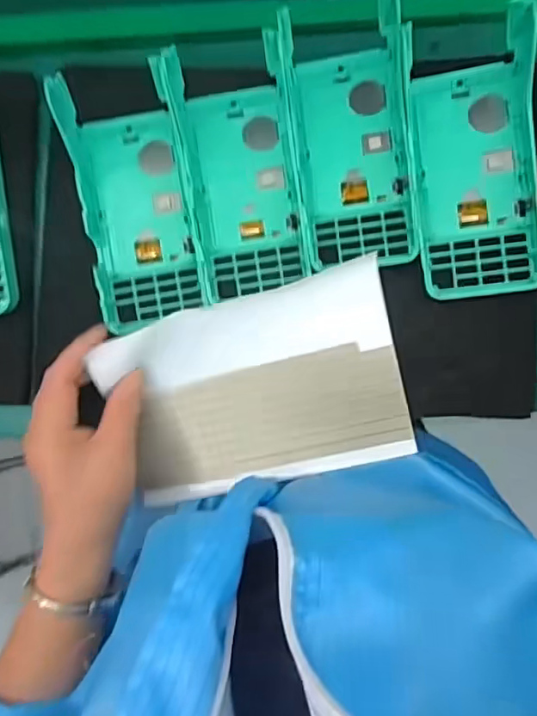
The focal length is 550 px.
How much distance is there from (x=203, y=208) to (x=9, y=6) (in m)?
0.21

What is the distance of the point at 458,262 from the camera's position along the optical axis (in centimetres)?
37.0

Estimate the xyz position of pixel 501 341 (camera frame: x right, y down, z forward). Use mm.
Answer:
(151, -11, 356)

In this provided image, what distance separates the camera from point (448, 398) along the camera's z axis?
368 millimetres

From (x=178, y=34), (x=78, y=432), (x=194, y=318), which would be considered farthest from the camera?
(x=178, y=34)

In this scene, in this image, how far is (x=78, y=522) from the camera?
0.33 m

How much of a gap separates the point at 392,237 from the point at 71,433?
24.6 centimetres

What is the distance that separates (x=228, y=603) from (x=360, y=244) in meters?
0.26

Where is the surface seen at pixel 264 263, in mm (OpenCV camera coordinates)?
(-3, -67, 392)

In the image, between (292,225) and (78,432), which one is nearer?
(78,432)

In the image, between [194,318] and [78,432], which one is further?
[194,318]

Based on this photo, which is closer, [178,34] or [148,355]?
[148,355]

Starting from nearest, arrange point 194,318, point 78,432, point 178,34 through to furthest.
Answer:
point 78,432, point 194,318, point 178,34

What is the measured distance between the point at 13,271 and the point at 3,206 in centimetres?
4.6

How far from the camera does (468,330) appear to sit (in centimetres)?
35.9

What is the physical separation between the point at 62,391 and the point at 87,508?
7.2 cm

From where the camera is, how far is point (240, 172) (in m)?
0.39

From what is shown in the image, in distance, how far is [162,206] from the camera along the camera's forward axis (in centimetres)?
39.6

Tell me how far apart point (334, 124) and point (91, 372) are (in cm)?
23.9

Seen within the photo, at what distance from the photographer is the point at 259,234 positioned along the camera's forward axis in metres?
0.39

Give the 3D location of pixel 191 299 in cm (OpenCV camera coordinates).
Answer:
(-5.5, -4.2, 39.5)

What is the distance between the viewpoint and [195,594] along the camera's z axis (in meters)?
0.21

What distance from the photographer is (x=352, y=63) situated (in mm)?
392
